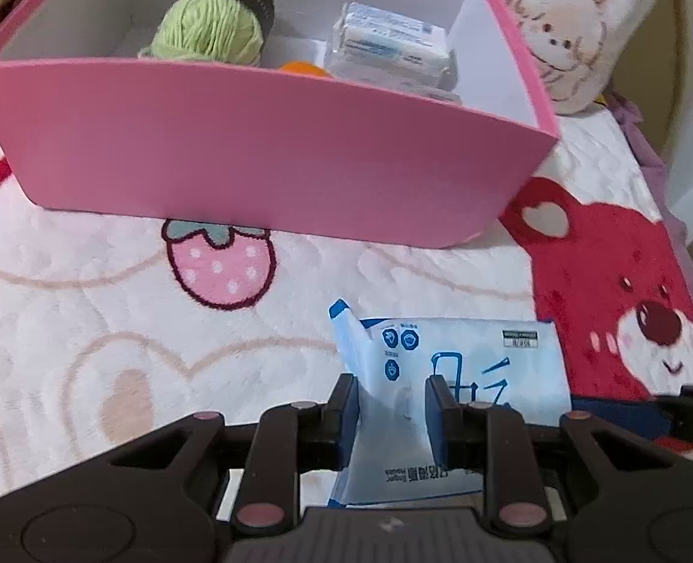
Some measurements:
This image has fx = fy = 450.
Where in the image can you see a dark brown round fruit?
not found

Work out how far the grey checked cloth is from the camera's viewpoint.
not in frame

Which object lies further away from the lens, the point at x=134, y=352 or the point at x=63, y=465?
the point at x=134, y=352

